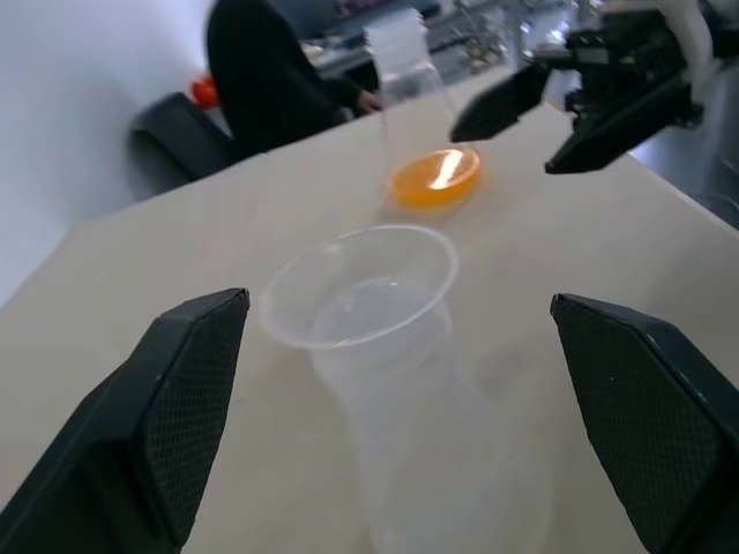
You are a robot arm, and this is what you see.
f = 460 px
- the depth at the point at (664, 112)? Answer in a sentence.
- The point at (664, 112) lies at roughly 8.2 in from the camera.
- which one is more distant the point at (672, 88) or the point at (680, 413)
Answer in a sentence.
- Of the point at (672, 88) and the point at (680, 413), the one sitting further away is the point at (672, 88).
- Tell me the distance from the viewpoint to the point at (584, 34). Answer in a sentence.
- From the lens, the point at (584, 34) is about 9.6 in away.
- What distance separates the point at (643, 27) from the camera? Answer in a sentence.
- In this image, the depth of the point at (643, 27) is roughly 8.5 in.
